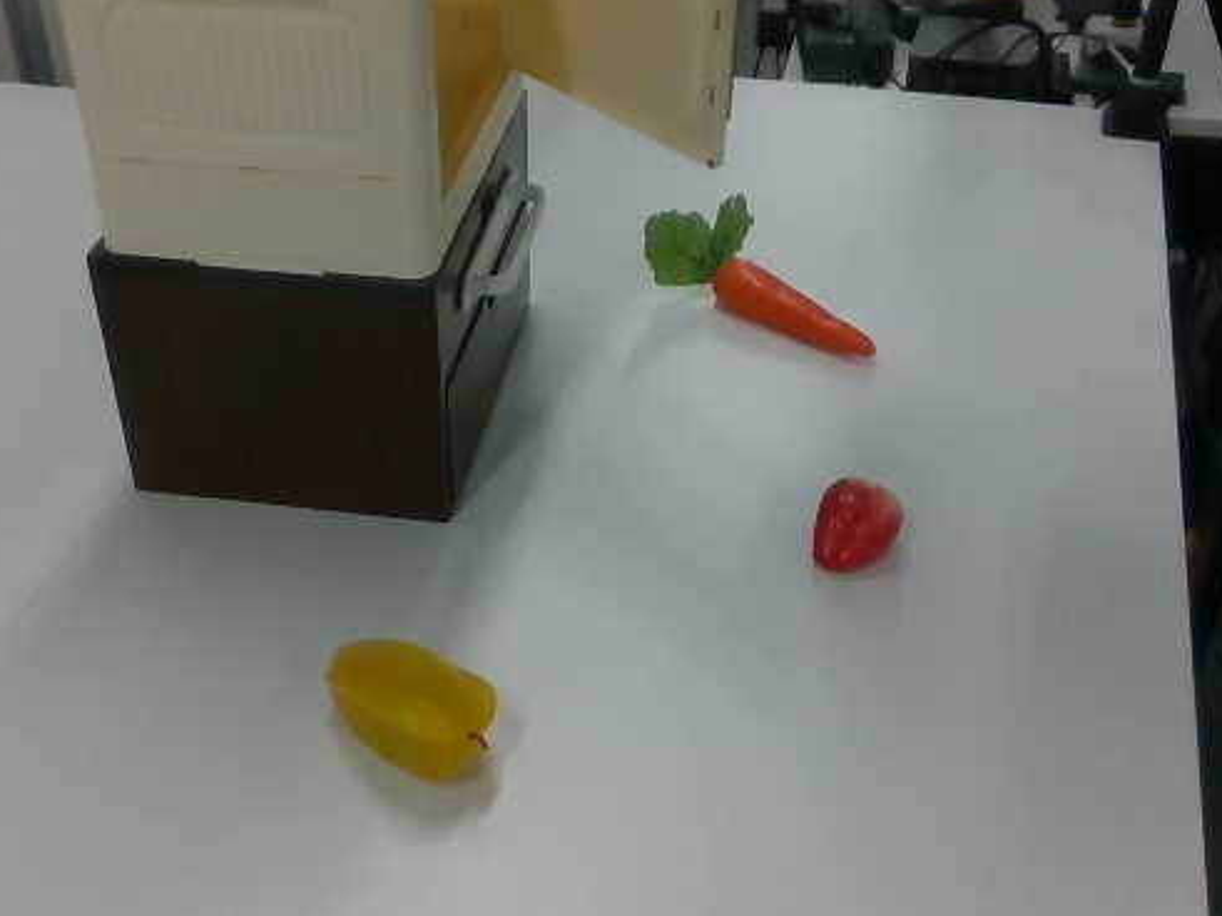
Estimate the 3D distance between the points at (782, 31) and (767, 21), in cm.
1.5
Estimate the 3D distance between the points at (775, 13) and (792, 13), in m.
0.10
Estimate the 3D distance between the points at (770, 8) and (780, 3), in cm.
0.8
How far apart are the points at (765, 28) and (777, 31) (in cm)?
0.9
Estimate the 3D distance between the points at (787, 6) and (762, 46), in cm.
3.1
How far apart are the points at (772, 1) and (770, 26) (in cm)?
1.7
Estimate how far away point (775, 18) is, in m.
1.03
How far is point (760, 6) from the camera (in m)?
1.04
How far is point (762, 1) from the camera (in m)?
1.04
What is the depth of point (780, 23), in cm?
103.6
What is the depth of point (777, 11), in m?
1.03
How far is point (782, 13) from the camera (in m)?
1.04
